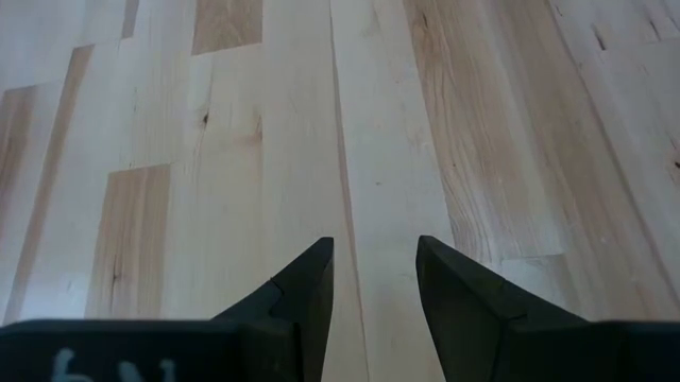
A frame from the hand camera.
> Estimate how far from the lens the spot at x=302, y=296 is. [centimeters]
6.6
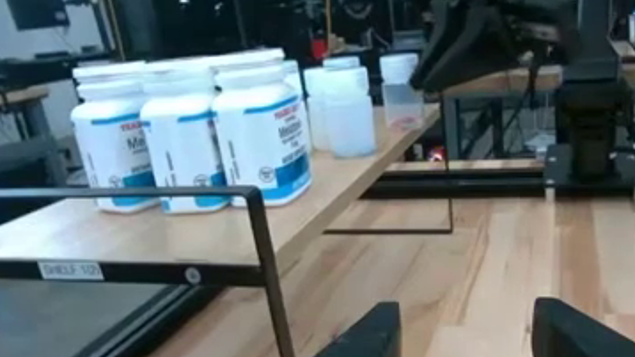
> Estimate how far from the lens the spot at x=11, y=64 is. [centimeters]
396.3
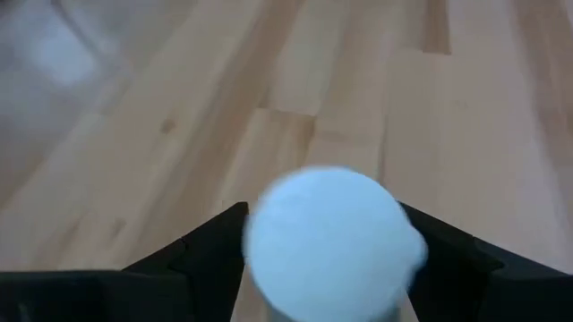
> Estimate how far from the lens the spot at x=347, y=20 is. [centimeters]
25.6
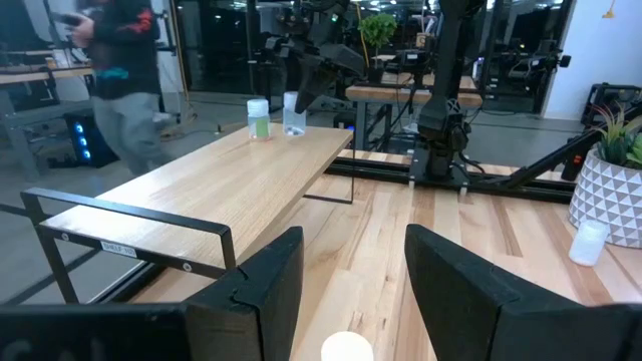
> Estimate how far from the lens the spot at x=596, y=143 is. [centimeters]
56.8
